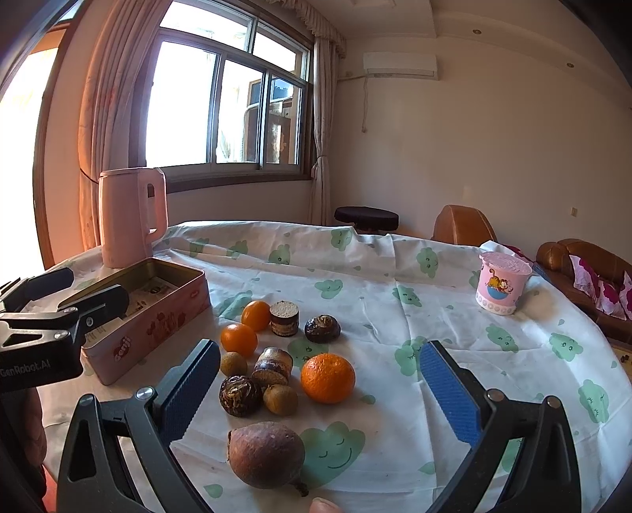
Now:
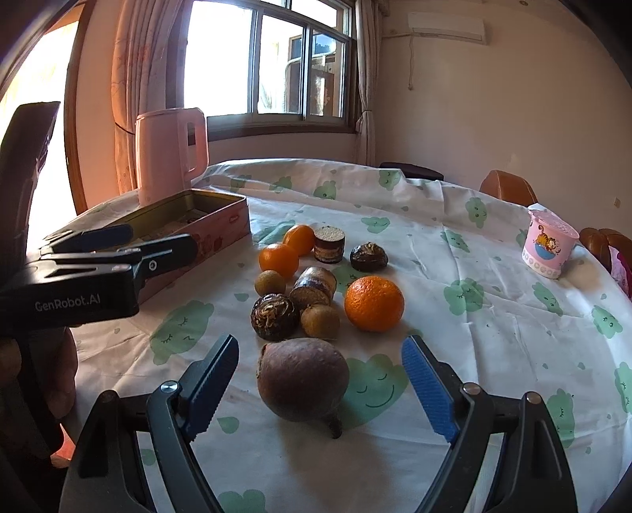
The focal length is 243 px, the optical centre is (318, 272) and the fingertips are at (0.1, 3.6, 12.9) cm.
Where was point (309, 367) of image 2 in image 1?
[264, 452]
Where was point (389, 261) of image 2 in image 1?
[342, 329]
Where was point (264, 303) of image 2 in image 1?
[229, 385]
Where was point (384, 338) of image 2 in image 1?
[339, 407]
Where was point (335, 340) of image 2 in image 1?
[295, 415]
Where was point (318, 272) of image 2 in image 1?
[275, 354]
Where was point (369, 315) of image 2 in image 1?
[323, 392]
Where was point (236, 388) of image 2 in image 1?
[216, 460]
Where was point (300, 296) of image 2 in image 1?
[261, 377]
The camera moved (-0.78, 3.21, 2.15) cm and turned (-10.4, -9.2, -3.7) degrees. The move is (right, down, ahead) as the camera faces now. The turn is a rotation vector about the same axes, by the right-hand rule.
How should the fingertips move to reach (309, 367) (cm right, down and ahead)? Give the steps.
Same point in image 1: (264, 452)
Lens distortion: too large to triangulate
Depth ≈ 9.7 cm
Right of the camera ≈ -0.4 cm
Down from the camera ≈ 4.0 cm
Offset = (right, down, depth) - fingertips = (-0.4, 4.0, 9.7) - (0.1, 3.6, 12.9) = (-0.5, 0.4, -3.2) cm
Would the fingertips close on that exact spot? maybe
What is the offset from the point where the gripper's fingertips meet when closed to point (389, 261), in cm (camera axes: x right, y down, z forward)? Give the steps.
Same point in image 1: (342, 329)
Lens distortion: too large to triangulate
Depth ≈ 26.4 cm
Right of the camera ≈ 7.9 cm
Down from the camera ≈ -1.1 cm
Offset = (right, down, depth) - fingertips = (7.9, -1.1, 26.4) - (0.1, 3.6, 12.9) = (7.8, -4.7, 13.5) cm
Would the fingertips close on that exact spot? no
